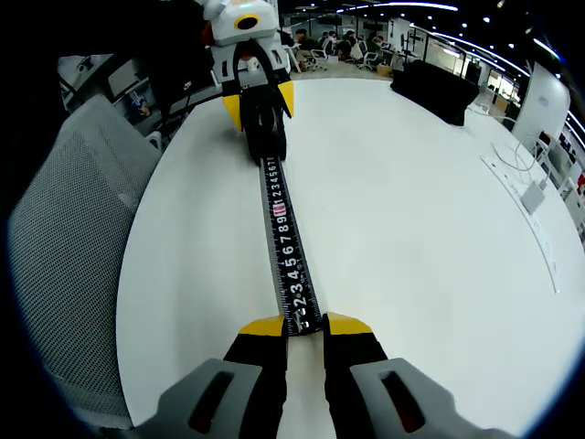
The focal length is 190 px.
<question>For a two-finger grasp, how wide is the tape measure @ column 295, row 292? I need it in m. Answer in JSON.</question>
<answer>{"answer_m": 0.025}</answer>
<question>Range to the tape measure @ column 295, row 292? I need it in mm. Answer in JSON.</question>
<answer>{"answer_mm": 129}</answer>
